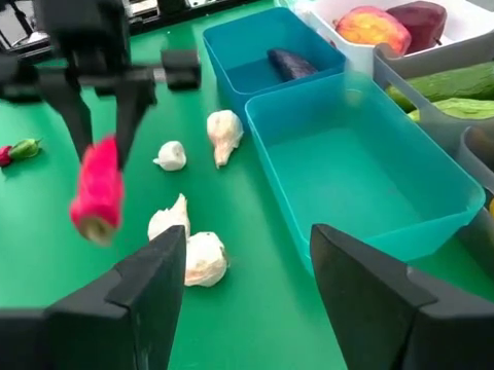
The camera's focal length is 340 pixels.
In the gripper's forward direction, the gap from the tips to the garlic bulb at (222, 122) measures 27.9 centimeters.
Centering the tool tip on the white garlic at (170, 159) calls for a sideways translation of 6.0 centimeters left.
Seen from the wrist camera, the teal bin at (364, 178) is offset from the fingertips by 13.7 centimeters right.
Along the tool axis, the teal bin at (364, 178) sits beyond the tool tip by 21.2 centimeters.
To be level with the white garlic at (170, 159), the gripper must still advance 26.5 centimeters.
